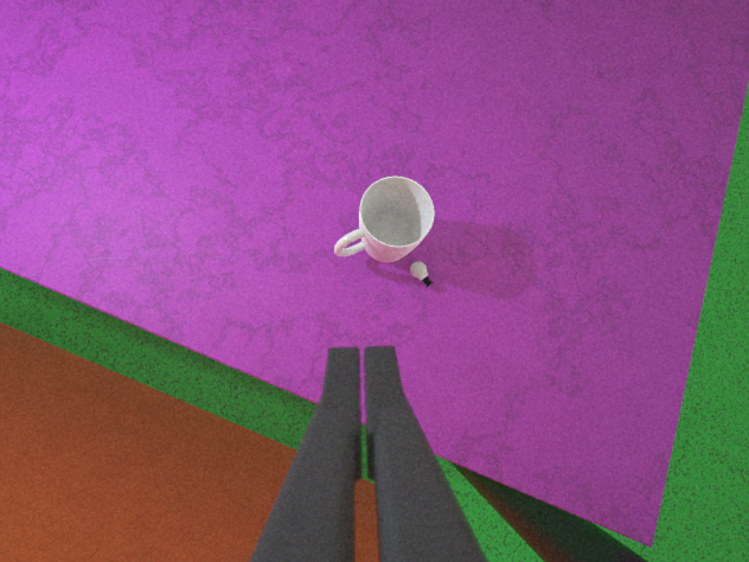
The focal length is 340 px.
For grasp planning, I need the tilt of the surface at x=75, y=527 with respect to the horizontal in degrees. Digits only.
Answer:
90
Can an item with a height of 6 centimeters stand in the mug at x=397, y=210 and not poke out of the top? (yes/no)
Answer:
yes
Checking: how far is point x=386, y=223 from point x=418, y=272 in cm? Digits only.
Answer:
8
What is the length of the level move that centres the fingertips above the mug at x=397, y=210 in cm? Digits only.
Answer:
16
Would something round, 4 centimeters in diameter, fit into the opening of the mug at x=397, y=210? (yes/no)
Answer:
yes
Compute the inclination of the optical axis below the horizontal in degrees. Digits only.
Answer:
77
